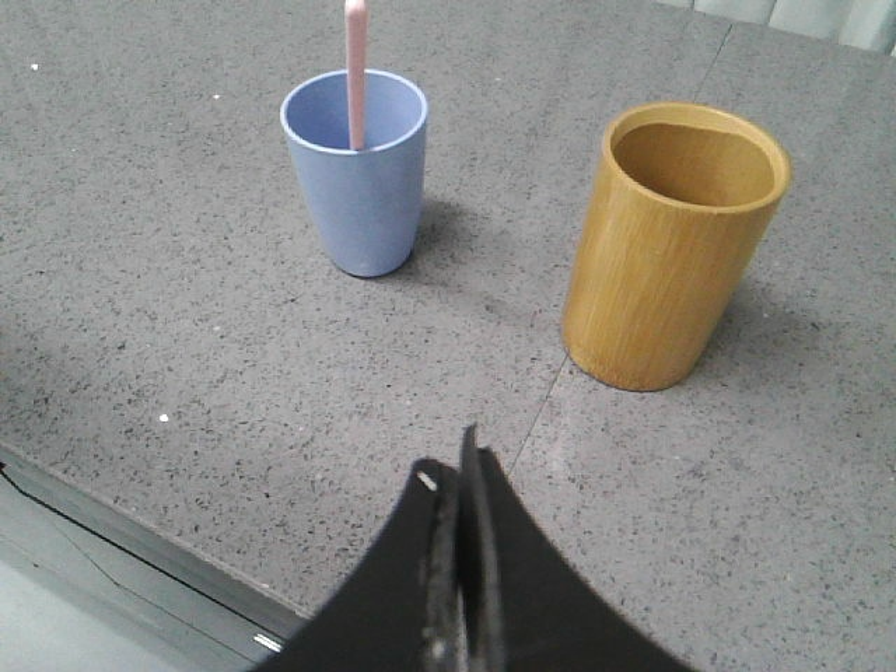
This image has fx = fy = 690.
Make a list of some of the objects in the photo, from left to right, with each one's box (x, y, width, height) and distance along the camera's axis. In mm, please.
blue cup: [280, 70, 148, 207], 376 mm
pink stick: [344, 0, 24, 150], 286 mm
yellow cup: [563, 102, 228, 289], 363 mm

